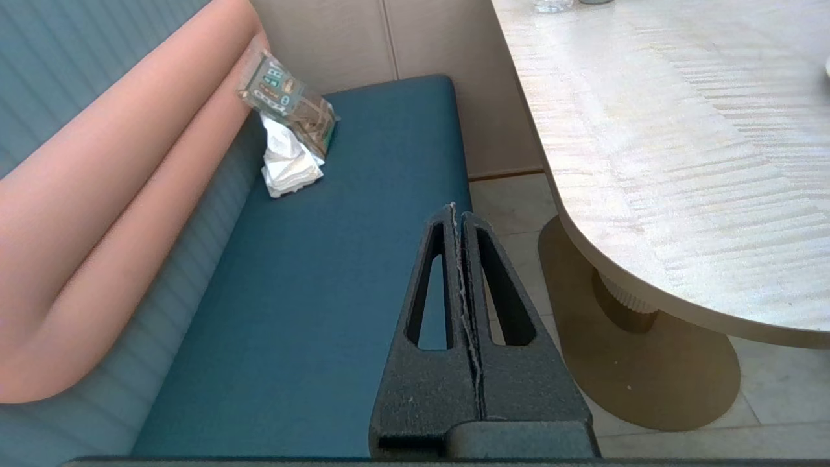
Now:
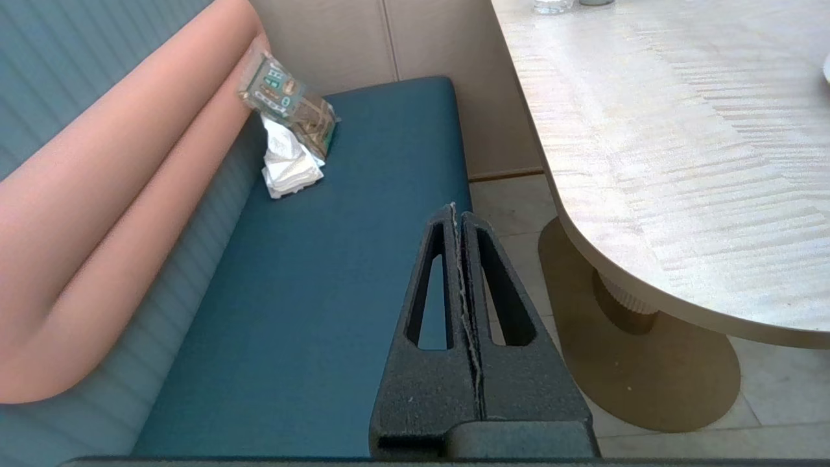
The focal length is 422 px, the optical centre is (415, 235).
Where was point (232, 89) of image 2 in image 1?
[231, 87]
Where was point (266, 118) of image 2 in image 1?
[265, 117]
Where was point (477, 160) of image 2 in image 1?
[477, 159]
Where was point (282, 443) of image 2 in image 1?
[282, 443]
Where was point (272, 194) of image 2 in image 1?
[272, 193]
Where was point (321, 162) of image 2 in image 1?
[321, 161]
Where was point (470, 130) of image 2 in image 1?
[470, 129]
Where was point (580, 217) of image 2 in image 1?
[580, 216]
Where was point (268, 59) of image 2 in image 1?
[268, 58]
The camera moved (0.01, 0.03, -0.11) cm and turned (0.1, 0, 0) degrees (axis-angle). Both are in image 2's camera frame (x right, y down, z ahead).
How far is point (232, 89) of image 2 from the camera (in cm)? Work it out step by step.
In image 1: (231, 87)
Lens distortion: small
Corrected for the turn = (231, 87) rotated by (-0.1, 0, 0) degrees = (231, 88)
Disparity in x = 231 - 232 = -1 px, too small to triangulate
Depth by eye: about 95.5 cm
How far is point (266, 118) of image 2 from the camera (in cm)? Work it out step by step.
In image 1: (265, 117)
Lens distortion: small
Corrected for the turn = (265, 117) rotated by (-0.1, 0, 0) degrees = (265, 118)
Disparity in x = 265 - 266 = -1 px, too small to triangulate
Depth by eye: about 103.0 cm
